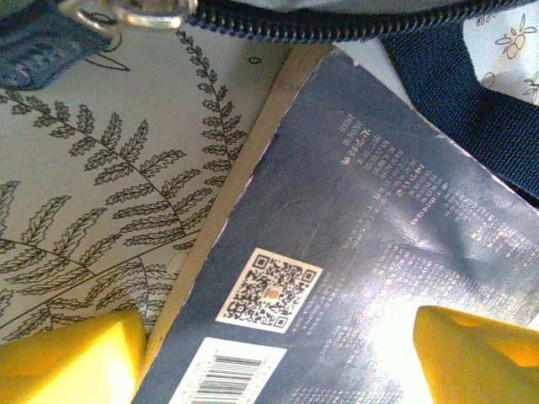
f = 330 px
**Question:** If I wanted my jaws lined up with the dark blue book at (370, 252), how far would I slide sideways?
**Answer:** 2.9cm right

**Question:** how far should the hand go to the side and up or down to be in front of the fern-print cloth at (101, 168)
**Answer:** 4.1cm left, then 4.6cm up

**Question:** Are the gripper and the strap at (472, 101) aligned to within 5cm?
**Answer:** No

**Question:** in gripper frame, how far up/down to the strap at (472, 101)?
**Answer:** 5.5cm up

